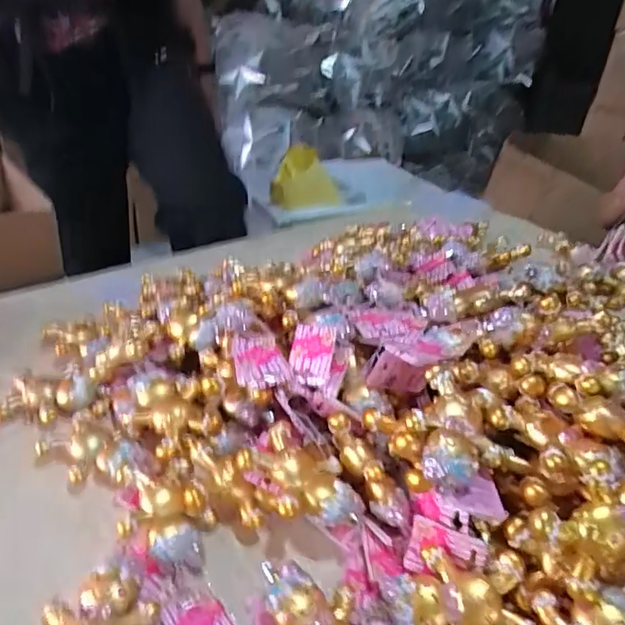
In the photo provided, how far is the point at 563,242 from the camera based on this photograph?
1.095m

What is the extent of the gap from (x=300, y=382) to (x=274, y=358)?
35 millimetres

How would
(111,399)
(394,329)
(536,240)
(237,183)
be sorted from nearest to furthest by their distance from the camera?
(394,329) → (111,399) → (536,240) → (237,183)

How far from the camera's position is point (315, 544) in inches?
18.77

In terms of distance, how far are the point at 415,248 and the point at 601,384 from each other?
380mm

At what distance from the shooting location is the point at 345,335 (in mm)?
529

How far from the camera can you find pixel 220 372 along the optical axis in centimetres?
55.3

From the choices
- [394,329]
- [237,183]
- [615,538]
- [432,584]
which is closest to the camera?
[615,538]

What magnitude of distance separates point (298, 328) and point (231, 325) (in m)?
0.071

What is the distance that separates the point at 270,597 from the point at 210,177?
1.203 meters

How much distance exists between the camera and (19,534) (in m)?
0.466

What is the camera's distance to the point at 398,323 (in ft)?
1.771

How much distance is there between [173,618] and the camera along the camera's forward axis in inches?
15.60

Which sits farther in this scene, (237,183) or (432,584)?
(237,183)

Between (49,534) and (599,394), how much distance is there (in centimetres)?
49.9

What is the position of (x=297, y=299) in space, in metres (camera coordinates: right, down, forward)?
(-0.017, -0.013, 0.569)

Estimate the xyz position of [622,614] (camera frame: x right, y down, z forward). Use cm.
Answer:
(21.4, 20.9, 36.8)

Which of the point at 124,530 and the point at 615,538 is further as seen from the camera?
the point at 124,530

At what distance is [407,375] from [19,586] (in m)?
0.387

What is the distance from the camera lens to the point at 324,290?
56.4 centimetres

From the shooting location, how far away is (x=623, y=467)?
412 mm

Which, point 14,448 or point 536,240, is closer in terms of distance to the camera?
point 14,448

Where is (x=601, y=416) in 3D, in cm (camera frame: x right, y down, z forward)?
(23.0, 8.4, 43.2)
